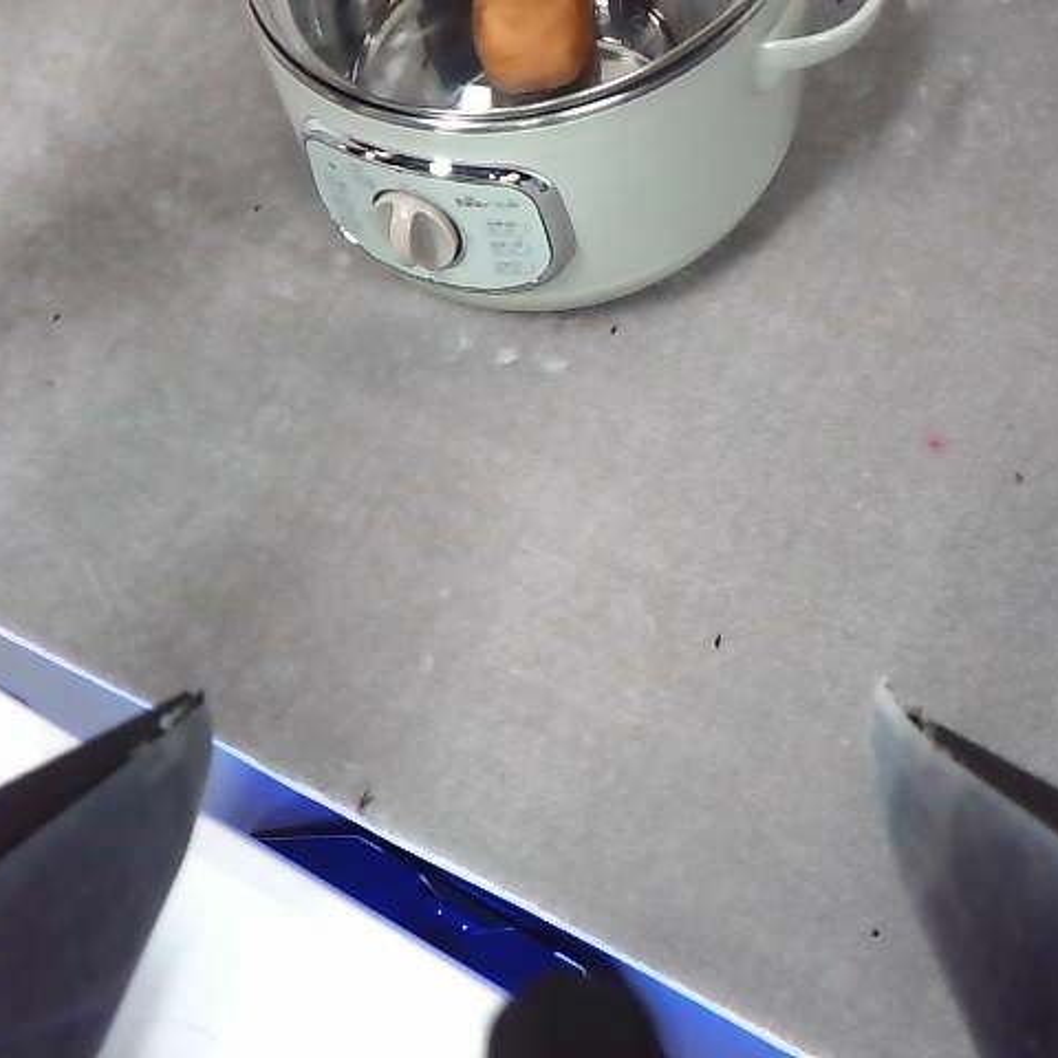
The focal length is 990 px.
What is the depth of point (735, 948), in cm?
37.4
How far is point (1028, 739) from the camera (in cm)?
39.0
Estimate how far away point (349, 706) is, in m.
0.429
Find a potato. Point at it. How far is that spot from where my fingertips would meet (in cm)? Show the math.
Where the fingertips would meet: at (556, 717), depth: about 13.4 cm
Potato: at (530, 42), depth: about 44.0 cm
Ahead = object depth - fingertip depth = 44.0 - 13.4 = 30.6 cm
Right of the fingertips: about -1.2 cm
Down from the fingertips: about -23.9 cm
Total distance = sqrt(ahead^2 + right^2 + down^2) = sqrt(30.6^2 + (-1.2)^2 + (-23.9)^2) = 38.8 cm
